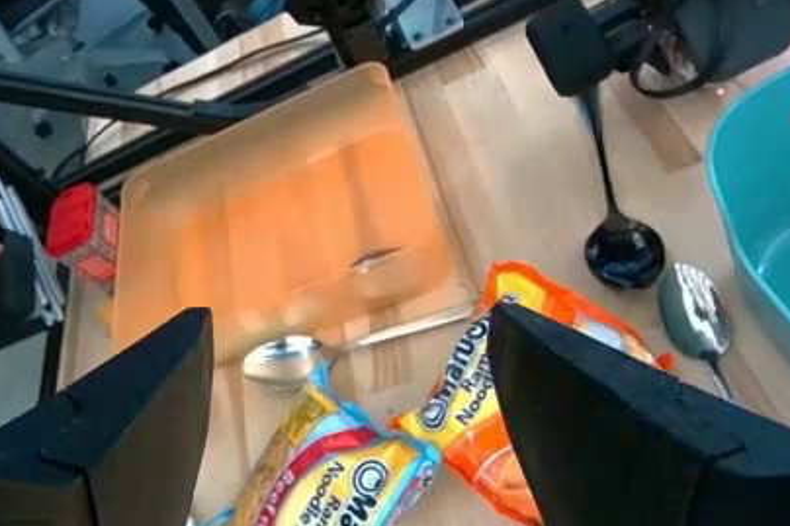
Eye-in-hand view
**Question:** Test item: indicate whether the orange snack packet near x=456, y=423 is located left or right of the gripper.
(A) right
(B) left
**Answer:** (A)

**Question:** sideways move needed to align with the black spoon near x=626, y=257?
(A) 7.2 inches to the left
(B) 7.2 inches to the right
**Answer:** (B)

**Question:** What is the depth gap between the gripper fingertips and the black spoon near x=626, y=257, along the approach direction only?
(A) 15.6 inches
(B) 10.0 inches
**Answer:** (B)

